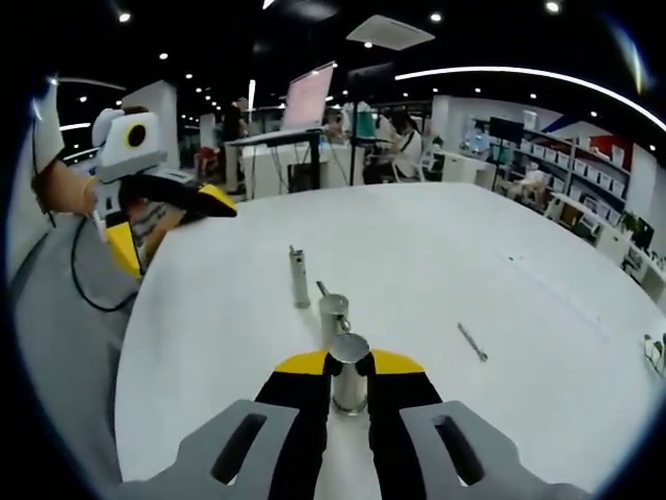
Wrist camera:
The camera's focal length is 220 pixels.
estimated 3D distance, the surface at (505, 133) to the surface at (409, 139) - 2.182 m
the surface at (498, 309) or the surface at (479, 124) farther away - the surface at (479, 124)
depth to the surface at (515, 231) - 0.433 m
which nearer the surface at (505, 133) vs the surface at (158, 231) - the surface at (158, 231)
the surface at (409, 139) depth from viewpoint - 1.942 m
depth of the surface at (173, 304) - 0.204 m
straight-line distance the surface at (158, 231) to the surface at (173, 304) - 0.292 m
